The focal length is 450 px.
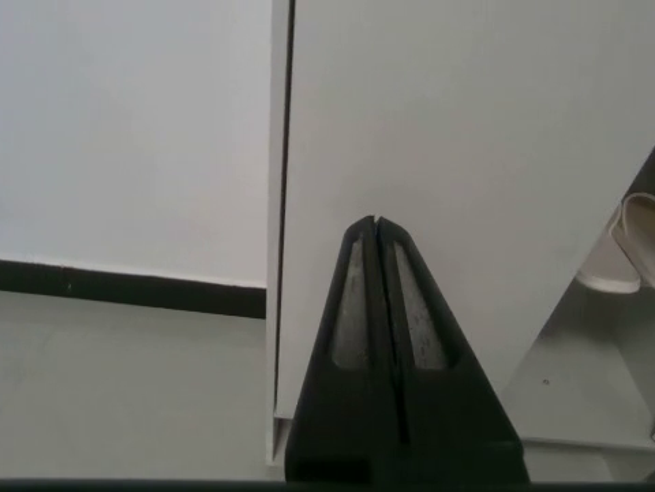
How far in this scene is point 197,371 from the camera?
661mm

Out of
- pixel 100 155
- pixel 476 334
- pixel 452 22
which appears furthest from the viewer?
pixel 100 155

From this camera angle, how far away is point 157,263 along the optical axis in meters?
0.688

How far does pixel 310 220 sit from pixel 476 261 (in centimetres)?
12.6

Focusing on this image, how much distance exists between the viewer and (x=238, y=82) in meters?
0.514

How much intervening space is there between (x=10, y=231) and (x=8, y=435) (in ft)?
0.947

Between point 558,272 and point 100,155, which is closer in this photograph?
point 558,272

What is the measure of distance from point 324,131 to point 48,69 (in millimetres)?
434

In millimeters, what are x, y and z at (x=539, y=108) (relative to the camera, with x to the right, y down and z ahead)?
(120, -78, 249)

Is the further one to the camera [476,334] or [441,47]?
[476,334]

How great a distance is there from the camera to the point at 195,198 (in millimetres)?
615

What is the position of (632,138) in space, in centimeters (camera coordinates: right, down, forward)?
(18.1, -6.4, 25.9)

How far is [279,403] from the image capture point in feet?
1.458

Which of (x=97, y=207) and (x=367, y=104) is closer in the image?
(x=367, y=104)

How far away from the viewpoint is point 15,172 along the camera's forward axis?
607 millimetres

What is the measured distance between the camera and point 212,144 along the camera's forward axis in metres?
0.564

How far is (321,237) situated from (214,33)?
307 mm

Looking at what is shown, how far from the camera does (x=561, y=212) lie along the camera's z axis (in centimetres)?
29.4

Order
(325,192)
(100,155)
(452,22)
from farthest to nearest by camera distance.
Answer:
(100,155) → (325,192) → (452,22)

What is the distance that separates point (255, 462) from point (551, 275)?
44.0 centimetres

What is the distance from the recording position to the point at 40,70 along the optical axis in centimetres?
52.0

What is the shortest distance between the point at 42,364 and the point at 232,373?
0.272 metres

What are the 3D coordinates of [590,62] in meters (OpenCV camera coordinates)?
(0.139, -0.098, 0.232)
